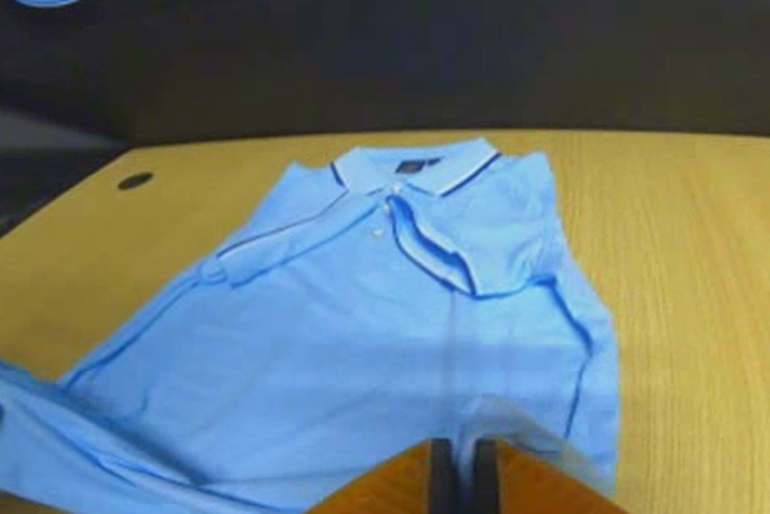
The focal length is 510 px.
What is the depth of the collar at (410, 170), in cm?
55.9
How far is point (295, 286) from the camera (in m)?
0.385
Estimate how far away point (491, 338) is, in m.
0.323
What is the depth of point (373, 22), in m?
0.494
